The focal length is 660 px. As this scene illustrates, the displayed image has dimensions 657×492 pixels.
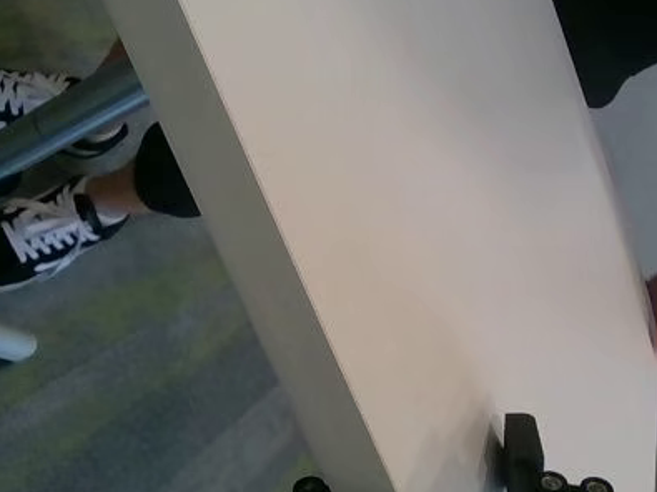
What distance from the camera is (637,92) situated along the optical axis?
3.999 feet

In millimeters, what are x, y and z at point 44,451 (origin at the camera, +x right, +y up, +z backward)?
(-352, -257, -853)

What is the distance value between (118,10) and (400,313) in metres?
0.081

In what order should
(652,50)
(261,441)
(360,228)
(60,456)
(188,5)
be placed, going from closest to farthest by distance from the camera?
(188,5), (360,228), (652,50), (60,456), (261,441)

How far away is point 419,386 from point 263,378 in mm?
1051

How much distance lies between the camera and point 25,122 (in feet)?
1.326

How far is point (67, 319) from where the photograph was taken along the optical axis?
3.022 ft

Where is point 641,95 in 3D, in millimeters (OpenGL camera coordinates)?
(609, 294, -1222)

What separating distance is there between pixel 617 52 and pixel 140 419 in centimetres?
78.6

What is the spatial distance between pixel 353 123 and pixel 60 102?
28.4cm

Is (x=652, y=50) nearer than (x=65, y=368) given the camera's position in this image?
Yes

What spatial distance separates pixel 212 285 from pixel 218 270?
1.28 inches

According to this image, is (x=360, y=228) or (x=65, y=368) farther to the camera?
(x=65, y=368)

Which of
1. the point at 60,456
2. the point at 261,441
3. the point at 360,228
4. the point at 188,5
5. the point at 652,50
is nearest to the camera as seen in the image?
the point at 188,5

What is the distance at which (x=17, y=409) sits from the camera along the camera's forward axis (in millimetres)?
842

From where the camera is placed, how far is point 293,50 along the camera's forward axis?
138mm

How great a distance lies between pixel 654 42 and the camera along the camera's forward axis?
20.37 inches

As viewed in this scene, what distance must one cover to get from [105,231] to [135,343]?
0.181 m

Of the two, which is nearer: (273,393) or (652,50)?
(652,50)

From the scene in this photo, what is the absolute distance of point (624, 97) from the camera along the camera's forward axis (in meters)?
1.233

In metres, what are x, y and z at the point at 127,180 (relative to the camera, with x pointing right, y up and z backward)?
(-0.256, 0.084, -0.878)

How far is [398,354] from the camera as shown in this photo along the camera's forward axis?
0.461ft

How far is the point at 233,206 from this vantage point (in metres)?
0.121
